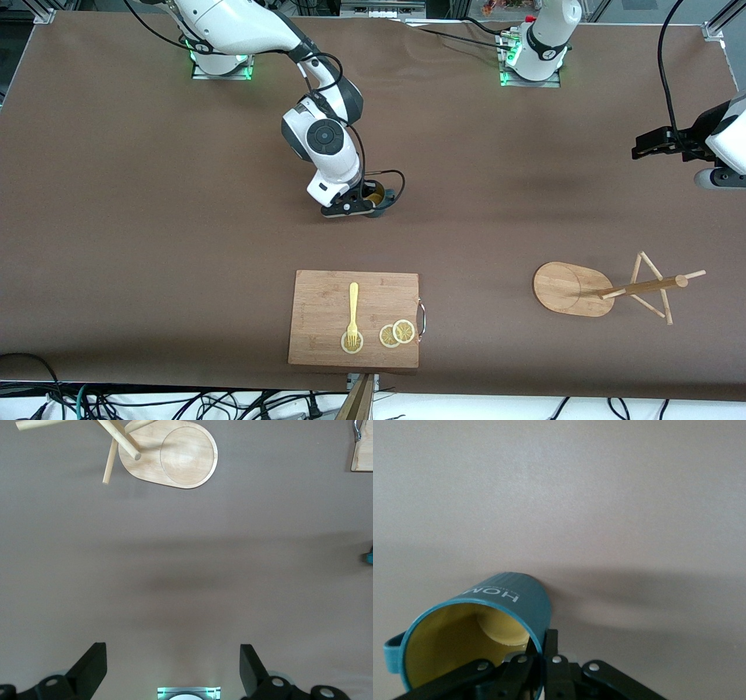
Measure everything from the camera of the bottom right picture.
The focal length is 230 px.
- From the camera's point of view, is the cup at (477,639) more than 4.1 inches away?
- Yes.
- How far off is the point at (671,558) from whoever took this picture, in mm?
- 197 millimetres, roughly.
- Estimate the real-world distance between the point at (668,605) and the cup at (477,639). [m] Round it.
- approx 0.17 metres
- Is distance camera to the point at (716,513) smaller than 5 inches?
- No.
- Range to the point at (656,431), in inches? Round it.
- Estimated at 7 inches.
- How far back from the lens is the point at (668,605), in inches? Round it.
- The depth is 8 inches.
